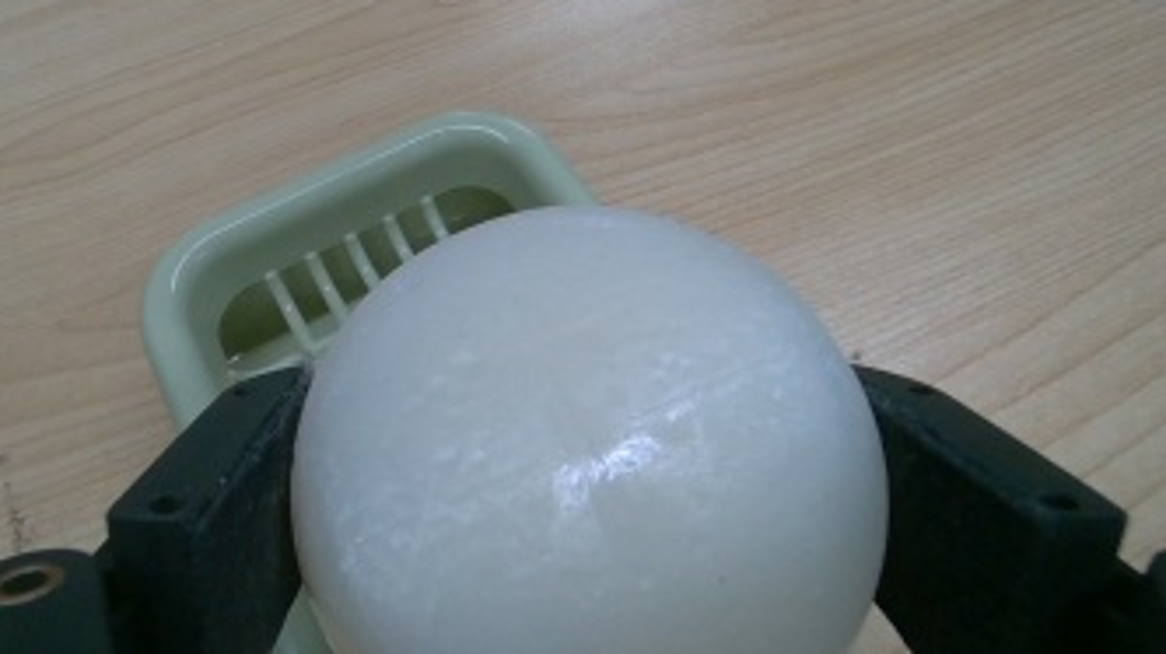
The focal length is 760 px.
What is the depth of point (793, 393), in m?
0.073
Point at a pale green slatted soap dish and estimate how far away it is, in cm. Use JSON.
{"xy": [260, 285], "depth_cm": 14.8}
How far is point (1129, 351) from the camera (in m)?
0.162
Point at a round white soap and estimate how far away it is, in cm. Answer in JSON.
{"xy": [590, 470], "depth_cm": 6.8}
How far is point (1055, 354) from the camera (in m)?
0.162
